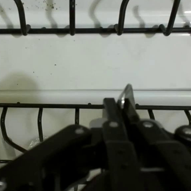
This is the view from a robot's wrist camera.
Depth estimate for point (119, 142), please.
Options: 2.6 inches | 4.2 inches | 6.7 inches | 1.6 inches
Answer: 4.2 inches
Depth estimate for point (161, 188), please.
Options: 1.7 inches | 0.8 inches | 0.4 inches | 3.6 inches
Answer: 3.6 inches
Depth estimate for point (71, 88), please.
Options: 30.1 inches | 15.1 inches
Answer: 15.1 inches
